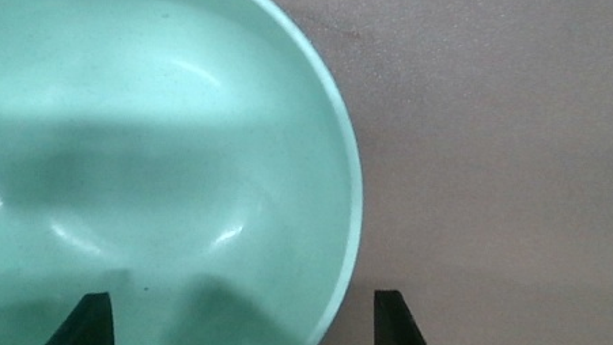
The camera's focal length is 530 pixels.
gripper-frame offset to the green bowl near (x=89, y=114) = 5 centimetres left, 6 centimetres up, 2 centimetres forward.
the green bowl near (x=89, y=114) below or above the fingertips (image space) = Above.
